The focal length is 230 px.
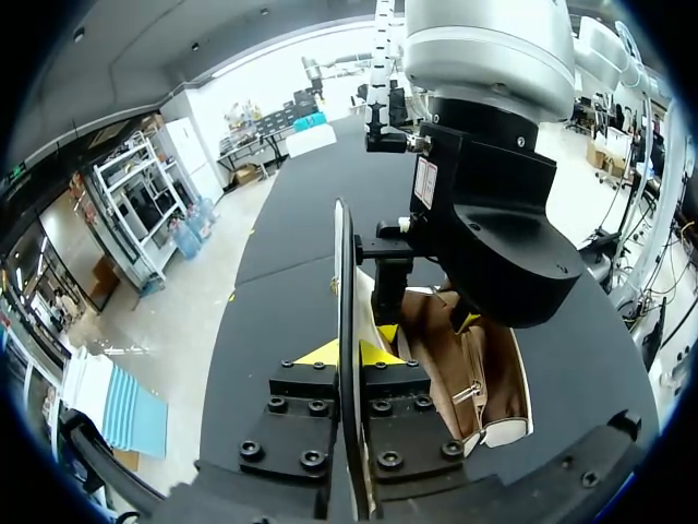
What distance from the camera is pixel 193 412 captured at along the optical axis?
3.337 feet

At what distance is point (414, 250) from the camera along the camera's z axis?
5.74 inches

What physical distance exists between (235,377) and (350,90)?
556.3 cm

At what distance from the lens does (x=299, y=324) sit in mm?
370

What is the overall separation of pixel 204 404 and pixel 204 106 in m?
5.66

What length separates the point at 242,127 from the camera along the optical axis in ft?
13.63

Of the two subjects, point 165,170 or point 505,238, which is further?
point 165,170

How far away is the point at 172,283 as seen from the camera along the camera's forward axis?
7.634 ft

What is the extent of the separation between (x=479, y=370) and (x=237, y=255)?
2.46 m

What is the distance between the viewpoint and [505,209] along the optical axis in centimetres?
9.8

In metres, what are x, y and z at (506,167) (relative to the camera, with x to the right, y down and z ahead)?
(0.078, -0.046, 0.088)

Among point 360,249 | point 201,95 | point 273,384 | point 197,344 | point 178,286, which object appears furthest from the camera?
point 201,95

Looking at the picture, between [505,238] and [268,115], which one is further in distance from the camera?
[268,115]

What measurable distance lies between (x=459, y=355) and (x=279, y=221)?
61.3 cm

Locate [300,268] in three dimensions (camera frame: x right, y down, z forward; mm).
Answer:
(-102, 16, 482)

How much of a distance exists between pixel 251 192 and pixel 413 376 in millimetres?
4330

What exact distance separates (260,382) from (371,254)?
289 mm

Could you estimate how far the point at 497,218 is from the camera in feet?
0.30

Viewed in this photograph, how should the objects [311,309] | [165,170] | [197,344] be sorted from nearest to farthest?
1. [311,309]
2. [197,344]
3. [165,170]

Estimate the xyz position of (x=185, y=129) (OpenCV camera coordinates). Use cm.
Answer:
(-317.1, -254.9, 311.9)

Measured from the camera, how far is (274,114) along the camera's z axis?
4.00m

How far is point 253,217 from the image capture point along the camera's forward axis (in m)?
2.88

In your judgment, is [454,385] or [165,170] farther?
[165,170]
